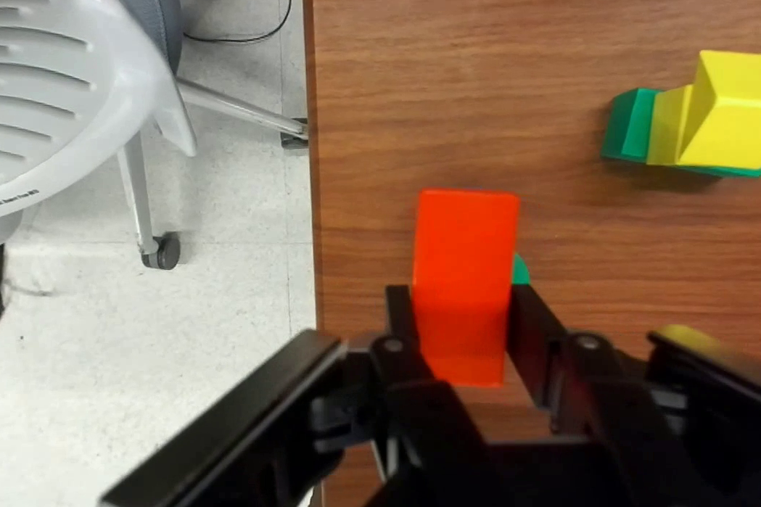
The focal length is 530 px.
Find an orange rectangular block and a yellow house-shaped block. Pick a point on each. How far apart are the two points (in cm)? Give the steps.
Orange rectangular block: at (467, 245), depth ≈ 15.8 cm
Yellow house-shaped block: at (746, 115), depth ≈ 17.6 cm
Gap across the image ≈ 10.5 cm
Depth gap = 17.6 - 15.8 = 1.8 cm
Distance = sqrt(gap across the image^2 + depth gap^2) = sqrt(10.5^2 + 1.8^2) = 10.7 cm
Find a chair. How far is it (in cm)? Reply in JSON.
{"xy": [64, 107], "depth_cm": 48.2}
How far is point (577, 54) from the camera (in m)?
0.247
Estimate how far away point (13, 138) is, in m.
0.488
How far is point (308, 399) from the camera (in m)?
0.109
